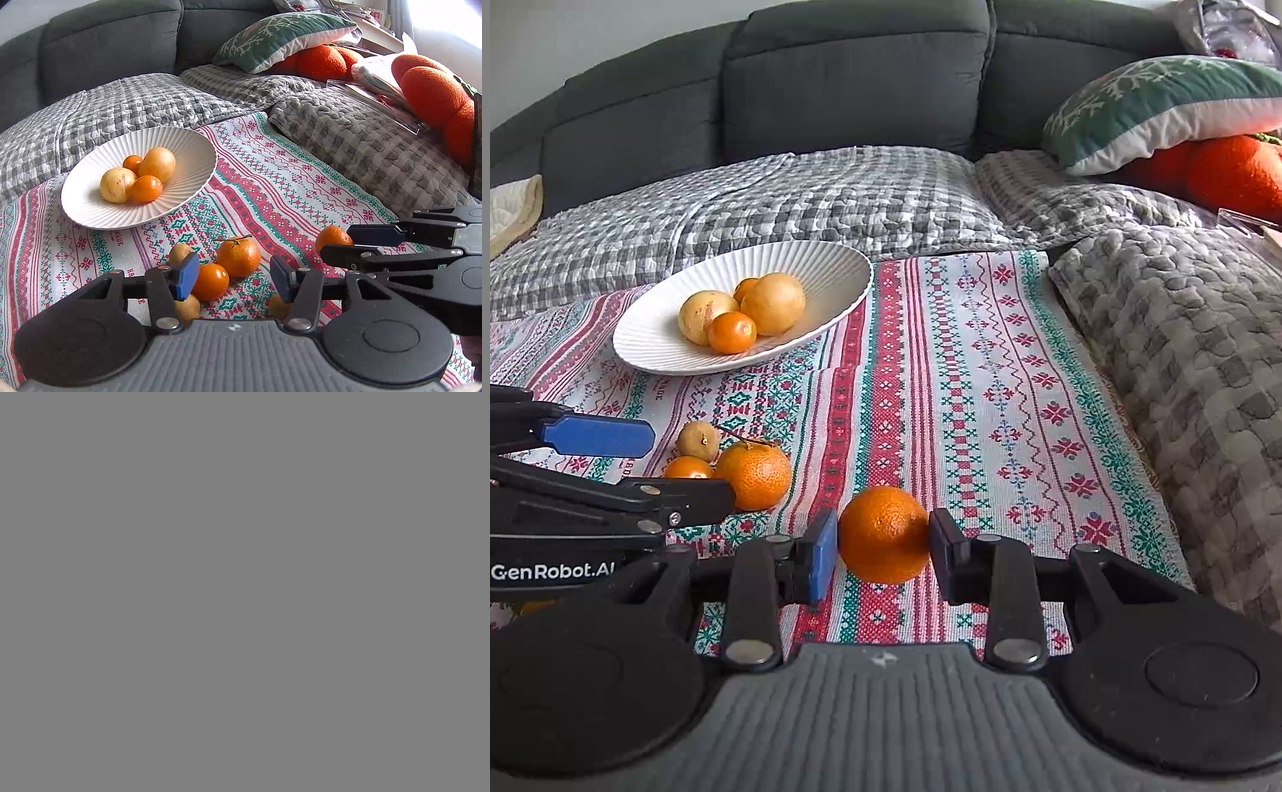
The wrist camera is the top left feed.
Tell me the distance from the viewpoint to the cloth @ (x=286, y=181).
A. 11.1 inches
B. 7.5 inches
A
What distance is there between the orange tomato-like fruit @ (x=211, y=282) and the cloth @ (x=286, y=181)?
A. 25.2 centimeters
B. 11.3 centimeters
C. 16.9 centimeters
C
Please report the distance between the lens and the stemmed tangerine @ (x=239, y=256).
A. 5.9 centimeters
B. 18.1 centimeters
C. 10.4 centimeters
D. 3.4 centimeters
B
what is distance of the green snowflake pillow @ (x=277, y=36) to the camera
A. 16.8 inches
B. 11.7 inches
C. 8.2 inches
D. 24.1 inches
A
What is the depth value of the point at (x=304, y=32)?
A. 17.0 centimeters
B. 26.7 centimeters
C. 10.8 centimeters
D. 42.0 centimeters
D
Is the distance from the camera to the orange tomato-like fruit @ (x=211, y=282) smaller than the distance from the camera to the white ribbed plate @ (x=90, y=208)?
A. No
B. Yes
B
